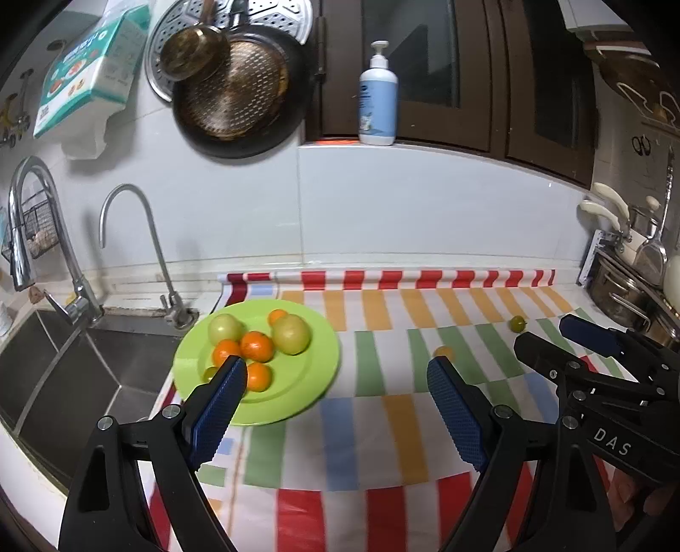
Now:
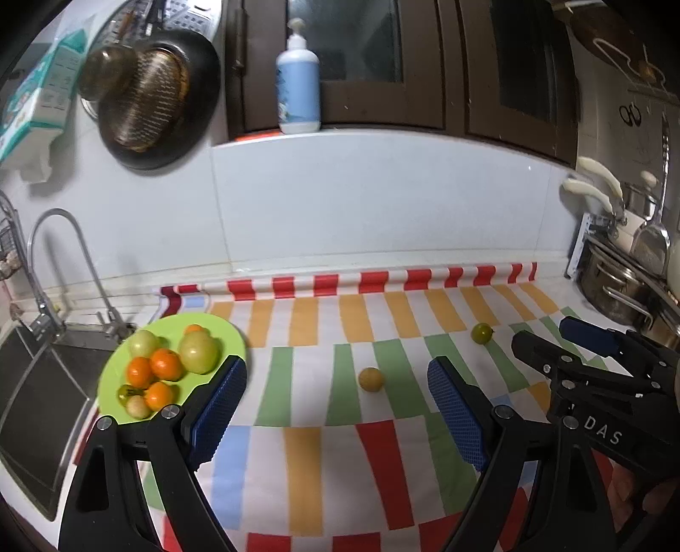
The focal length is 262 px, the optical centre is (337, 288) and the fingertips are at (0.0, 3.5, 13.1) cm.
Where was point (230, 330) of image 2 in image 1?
[315, 315]
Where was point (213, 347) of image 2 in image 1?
[306, 330]
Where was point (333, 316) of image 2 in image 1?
[399, 306]
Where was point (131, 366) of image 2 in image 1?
[218, 348]
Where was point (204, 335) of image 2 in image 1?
[298, 318]
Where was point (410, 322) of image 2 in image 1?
[461, 313]
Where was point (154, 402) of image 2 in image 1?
[252, 382]
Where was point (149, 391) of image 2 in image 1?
[248, 371]
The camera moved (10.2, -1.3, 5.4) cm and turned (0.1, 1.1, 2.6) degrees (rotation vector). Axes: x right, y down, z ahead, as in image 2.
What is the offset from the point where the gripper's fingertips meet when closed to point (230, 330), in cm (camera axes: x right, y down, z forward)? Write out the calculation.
In image 1: (315, 315)
Lens distortion: too large to triangulate
Depth ≈ 32.2 cm
Right of the camera ≈ -14.0 cm
Down from the camera ≈ 5.5 cm
Offset = (right, down, depth) − fingertips = (-14.0, 5.5, 32.2) − (0.0, 3.5, 13.1) = (-14.0, 2.0, 19.1) cm
Between the fingers? no
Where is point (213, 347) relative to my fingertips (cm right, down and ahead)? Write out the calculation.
In image 1: (306, 330)
Lens distortion: too large to triangulate
Depth ≈ 27.5 cm
Right of the camera ≈ -14.3 cm
Down from the camera ≈ 6.9 cm
Offset = (right, down, depth) − fingertips = (-14.3, 6.9, 27.5) − (0.0, 3.5, 13.1) = (-14.3, 3.4, 14.4) cm
Between the fingers? no
